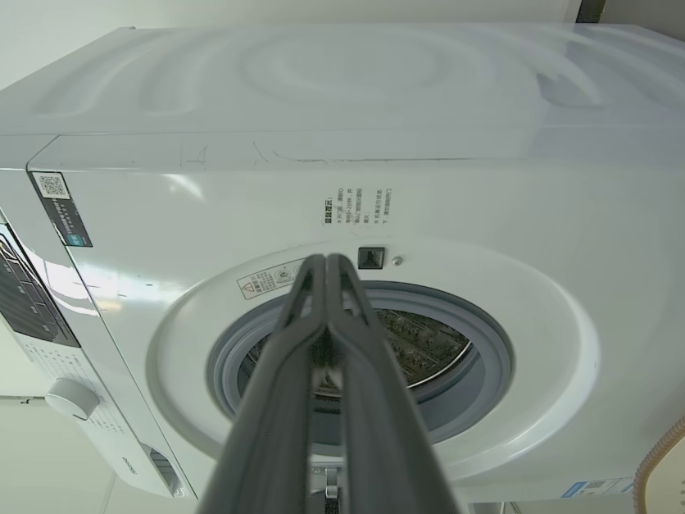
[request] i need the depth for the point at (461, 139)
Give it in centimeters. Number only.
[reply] 29.8
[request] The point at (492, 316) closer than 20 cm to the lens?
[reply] No.
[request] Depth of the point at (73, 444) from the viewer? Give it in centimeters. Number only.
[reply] 124.0
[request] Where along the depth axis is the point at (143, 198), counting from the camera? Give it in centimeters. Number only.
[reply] 28.0
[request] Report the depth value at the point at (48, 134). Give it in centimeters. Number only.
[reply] 29.7
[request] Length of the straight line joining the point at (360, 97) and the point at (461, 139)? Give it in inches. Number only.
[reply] 4.6
